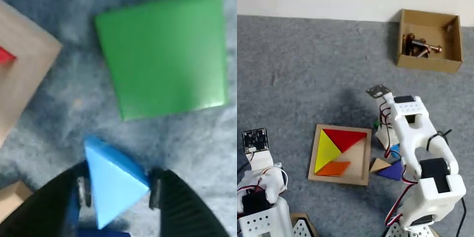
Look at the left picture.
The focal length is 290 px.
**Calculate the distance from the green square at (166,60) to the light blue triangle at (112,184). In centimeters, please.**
About 5.1 cm apart.

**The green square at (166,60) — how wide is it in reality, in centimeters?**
3.5 cm wide.

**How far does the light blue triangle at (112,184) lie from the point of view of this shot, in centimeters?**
The light blue triangle at (112,184) sits about 11.0 cm away.

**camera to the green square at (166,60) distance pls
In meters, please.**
About 0.087 m from the camera.

